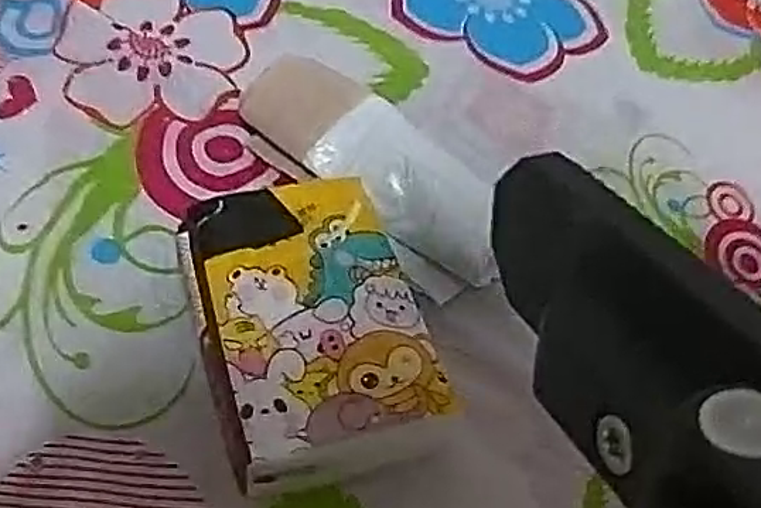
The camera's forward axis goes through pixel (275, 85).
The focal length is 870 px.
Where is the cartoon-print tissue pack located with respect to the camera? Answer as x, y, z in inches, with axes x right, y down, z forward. (0.2, 1.8, 7.9)
